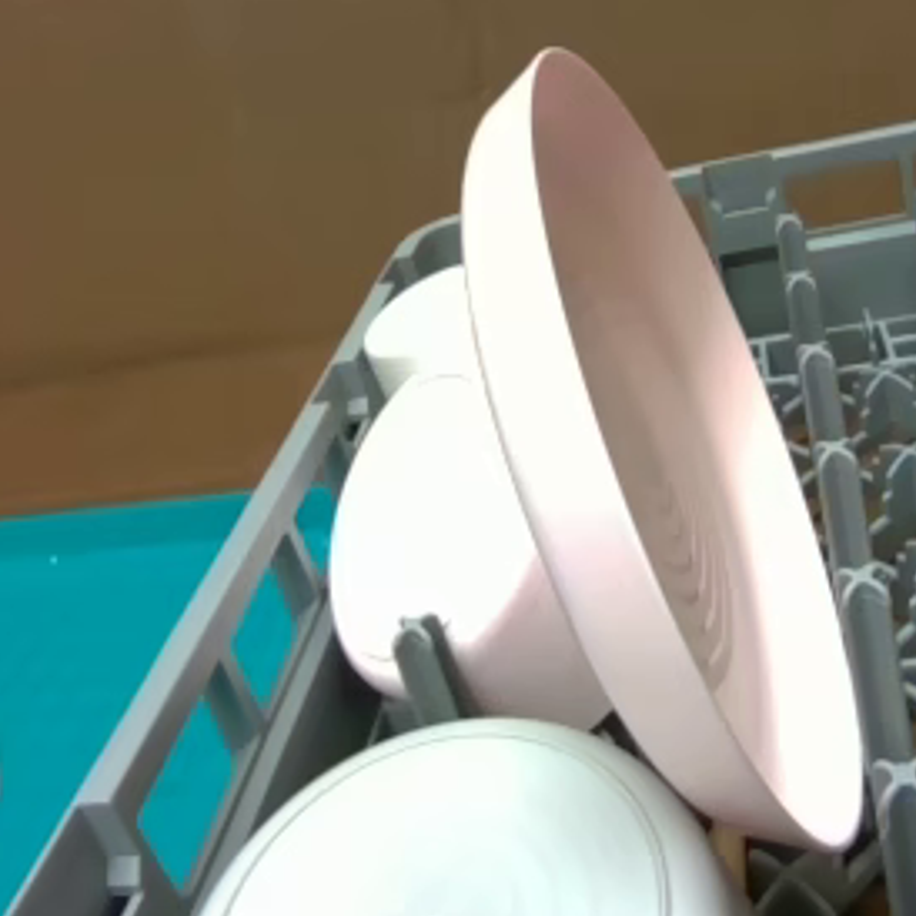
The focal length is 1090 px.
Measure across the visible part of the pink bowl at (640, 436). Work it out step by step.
True size ≈ 14.6 cm
Opposite edges: (512, 85), (786, 839)
Apparent size = √((786 - 512)² + (839 - 85)²) = 802 px
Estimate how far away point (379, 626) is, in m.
0.291
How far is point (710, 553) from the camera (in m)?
0.274
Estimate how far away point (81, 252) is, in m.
0.704
